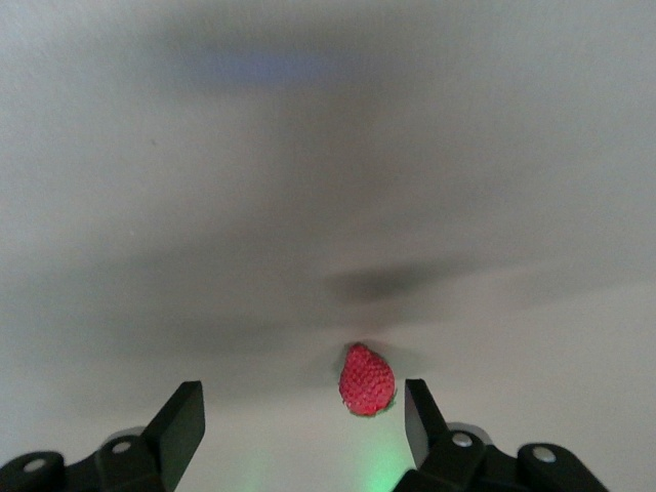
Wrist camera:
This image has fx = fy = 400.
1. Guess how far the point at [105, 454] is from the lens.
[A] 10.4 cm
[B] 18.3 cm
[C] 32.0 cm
A
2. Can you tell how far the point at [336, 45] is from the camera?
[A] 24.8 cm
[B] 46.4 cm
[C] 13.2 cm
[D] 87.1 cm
C
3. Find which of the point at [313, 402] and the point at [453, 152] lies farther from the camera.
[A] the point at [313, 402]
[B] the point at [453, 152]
A
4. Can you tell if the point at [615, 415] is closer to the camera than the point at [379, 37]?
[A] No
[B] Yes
A
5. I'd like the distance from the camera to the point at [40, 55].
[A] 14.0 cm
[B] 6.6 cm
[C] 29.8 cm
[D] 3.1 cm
A
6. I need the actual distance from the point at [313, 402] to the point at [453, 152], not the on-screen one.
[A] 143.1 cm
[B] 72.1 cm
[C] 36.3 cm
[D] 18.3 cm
D
